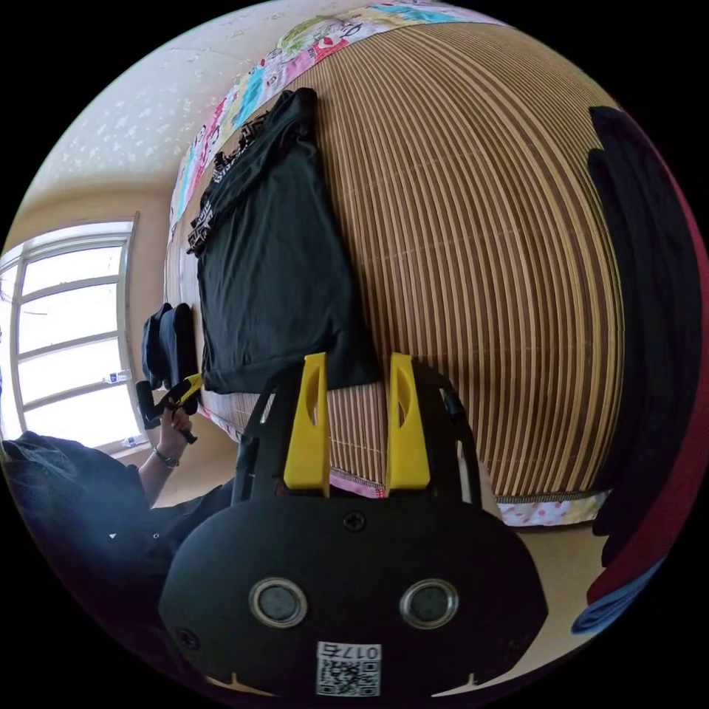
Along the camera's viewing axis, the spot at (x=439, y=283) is 135 millimeters out.
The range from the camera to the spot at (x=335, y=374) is 181 millimeters.
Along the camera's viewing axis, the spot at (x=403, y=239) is 142 millimeters out.
